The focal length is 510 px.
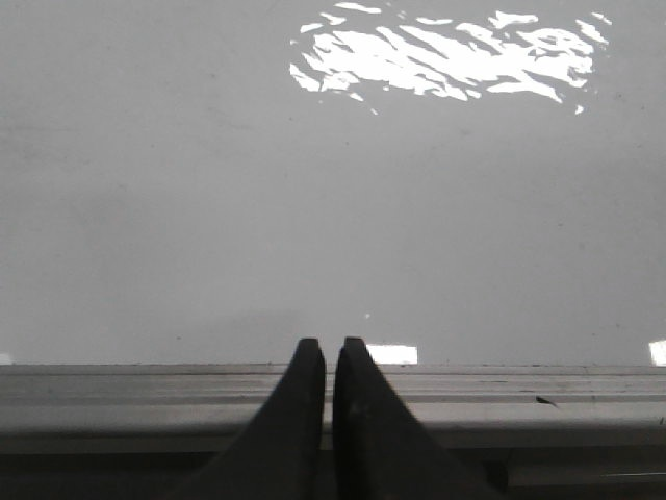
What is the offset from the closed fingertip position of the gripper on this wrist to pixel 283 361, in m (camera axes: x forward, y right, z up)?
(0.046, -0.015, -0.009)

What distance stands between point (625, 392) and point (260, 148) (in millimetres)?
145

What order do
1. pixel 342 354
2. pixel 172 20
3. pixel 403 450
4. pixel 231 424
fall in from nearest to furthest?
pixel 403 450 → pixel 342 354 → pixel 231 424 → pixel 172 20

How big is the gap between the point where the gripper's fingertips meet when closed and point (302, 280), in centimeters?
5.3

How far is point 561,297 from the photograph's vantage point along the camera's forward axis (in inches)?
6.87

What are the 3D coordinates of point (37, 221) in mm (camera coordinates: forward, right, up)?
(160, -91, 2)

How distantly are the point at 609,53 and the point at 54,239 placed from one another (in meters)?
0.200

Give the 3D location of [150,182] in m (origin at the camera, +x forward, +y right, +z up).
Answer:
(0.165, -0.059, 0.015)

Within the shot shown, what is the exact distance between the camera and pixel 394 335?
16.7cm

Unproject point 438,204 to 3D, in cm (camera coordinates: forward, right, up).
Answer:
(17.4, 3.6, 0.8)

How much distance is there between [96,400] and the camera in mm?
152

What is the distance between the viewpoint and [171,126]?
168 millimetres

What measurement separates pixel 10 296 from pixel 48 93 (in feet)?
0.211

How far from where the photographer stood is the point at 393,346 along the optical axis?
0.547 feet

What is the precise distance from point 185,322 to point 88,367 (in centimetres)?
3.1

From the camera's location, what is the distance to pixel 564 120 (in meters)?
0.183

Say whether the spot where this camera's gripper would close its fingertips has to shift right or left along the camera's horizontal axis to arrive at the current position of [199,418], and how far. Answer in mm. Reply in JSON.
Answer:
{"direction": "left", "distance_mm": 39}

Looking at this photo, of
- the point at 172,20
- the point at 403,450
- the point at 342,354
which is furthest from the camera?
the point at 172,20

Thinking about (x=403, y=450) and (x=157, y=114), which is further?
(x=157, y=114)

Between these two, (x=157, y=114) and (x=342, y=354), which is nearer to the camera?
(x=342, y=354)

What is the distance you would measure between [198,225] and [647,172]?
157 millimetres

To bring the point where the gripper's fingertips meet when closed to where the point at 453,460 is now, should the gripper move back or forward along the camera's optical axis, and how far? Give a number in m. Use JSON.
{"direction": "back", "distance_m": 0.046}

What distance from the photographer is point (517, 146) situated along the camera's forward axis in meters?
0.180

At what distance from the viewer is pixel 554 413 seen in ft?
0.538

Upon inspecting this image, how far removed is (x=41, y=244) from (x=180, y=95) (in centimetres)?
6.3

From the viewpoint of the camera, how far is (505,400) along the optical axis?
16.6cm

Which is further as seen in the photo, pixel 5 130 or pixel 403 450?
pixel 5 130
